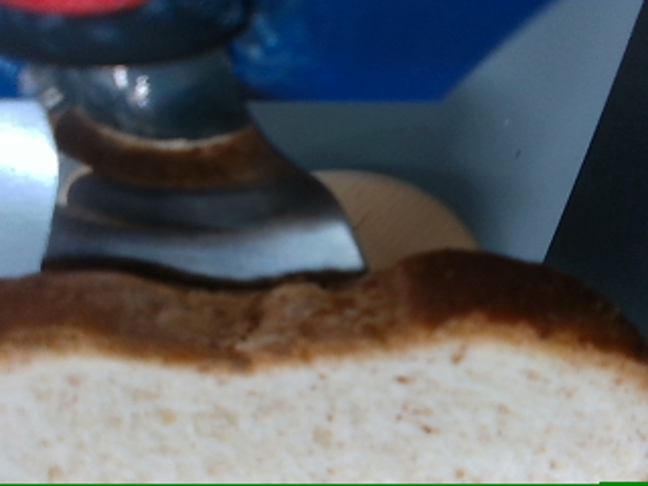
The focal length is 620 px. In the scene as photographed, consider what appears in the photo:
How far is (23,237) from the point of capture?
0.154 m

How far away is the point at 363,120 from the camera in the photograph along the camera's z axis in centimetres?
16.8

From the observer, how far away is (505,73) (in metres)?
0.175

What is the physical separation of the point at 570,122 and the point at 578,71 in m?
0.015

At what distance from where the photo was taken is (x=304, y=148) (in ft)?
0.547

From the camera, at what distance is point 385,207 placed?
159 millimetres

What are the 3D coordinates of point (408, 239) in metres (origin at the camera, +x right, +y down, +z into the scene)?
(0.020, 0.000, 0.164)

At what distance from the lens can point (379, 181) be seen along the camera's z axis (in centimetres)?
15.8

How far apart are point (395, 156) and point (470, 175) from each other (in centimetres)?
2.5

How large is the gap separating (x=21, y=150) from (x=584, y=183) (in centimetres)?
15.9

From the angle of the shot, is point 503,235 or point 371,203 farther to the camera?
point 503,235

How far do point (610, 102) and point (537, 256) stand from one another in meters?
0.051

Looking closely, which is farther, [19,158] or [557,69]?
[557,69]

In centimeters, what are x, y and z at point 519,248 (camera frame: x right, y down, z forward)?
(5.9, 0.2, 19.6)

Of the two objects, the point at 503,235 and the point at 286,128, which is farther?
the point at 503,235

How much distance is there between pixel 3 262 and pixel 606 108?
17.3 cm

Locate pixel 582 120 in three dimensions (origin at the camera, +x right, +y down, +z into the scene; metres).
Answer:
(0.074, -0.036, 0.186)

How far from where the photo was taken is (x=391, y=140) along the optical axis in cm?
17.2

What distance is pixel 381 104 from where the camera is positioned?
0.168m

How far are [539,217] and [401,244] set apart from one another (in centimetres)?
5.6

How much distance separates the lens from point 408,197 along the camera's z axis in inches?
6.30
